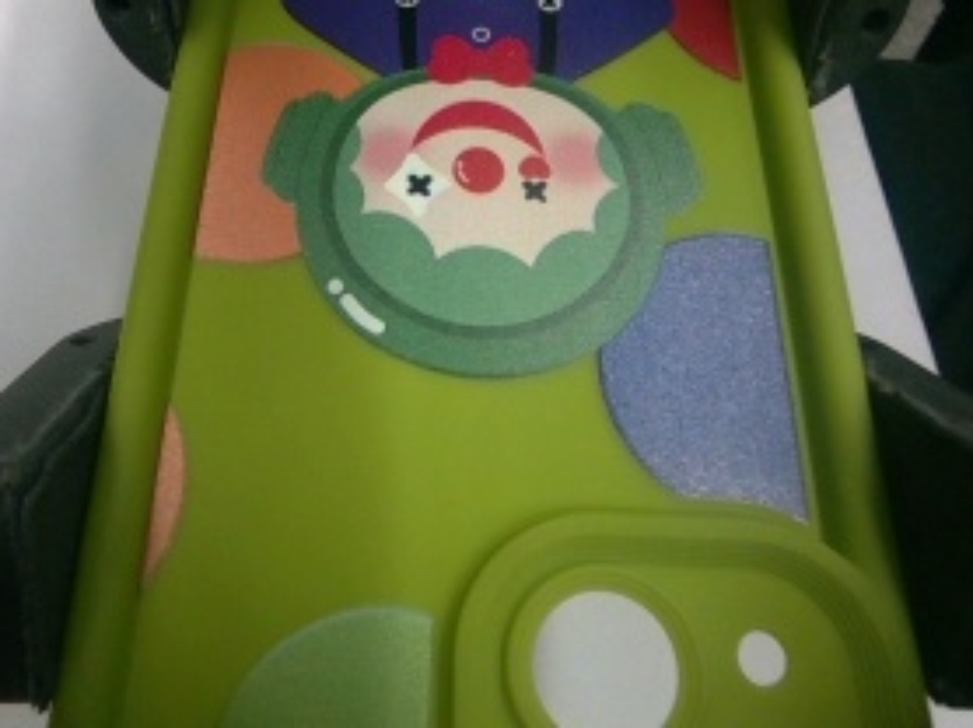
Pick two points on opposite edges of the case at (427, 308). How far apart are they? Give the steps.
Physical size ≈ 6.9 cm
Edge pixels: (127, 308), (848, 308)
Size in pixels = 848 − 127 = 721 px
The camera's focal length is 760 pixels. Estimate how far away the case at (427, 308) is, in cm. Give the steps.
Distance = focal length × physical size / size in pixels = 760 × 6.9 / 721 = 7.3 cm
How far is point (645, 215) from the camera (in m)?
0.078
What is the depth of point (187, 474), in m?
0.069
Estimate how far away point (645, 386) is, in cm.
7.1
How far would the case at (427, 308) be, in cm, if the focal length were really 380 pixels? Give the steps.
Distance = focal length × physical size / size in pixels = 380 × 6.9 / 721 = 3.6 cm
